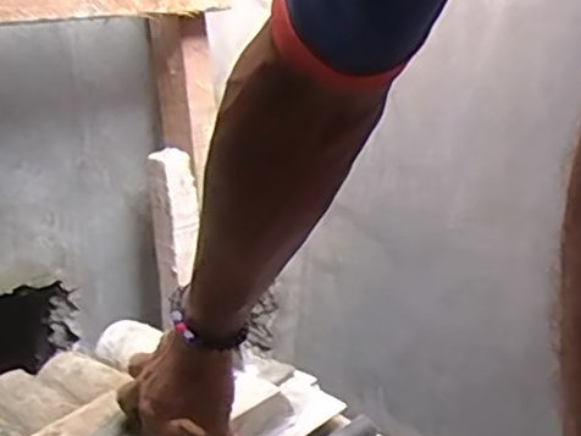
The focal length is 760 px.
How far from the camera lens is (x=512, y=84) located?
87.6cm

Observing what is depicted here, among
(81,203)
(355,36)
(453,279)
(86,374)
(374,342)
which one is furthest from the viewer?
(374,342)

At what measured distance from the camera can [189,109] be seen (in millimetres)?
872

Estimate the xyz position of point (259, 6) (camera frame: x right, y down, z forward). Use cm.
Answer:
(-4.0, -27.0, 98.7)

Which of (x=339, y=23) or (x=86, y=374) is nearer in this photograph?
(x=339, y=23)

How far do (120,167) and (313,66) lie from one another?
644 millimetres

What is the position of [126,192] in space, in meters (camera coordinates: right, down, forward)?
(-0.211, -0.032, 0.981)

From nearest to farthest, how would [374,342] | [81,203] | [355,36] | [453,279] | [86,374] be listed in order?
[355,36] < [86,374] < [81,203] < [453,279] < [374,342]

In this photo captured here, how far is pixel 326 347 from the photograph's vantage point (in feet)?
4.110

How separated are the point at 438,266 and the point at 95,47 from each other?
53.4cm

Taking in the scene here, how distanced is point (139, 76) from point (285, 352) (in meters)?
0.579

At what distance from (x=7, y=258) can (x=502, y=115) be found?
0.609 m

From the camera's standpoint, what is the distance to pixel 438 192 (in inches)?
39.79

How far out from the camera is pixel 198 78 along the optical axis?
0.873 meters

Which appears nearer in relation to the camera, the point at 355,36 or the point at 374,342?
the point at 355,36

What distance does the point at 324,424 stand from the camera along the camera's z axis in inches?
26.50

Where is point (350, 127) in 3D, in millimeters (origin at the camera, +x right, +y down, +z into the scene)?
(32, -47, 403)

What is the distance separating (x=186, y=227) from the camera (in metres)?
0.895

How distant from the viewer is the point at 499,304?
100.5 cm

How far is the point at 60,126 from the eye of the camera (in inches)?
34.74

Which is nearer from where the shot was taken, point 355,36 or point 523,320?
point 355,36

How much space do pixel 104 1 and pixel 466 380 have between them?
671mm

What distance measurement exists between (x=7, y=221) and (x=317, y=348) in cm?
57.1
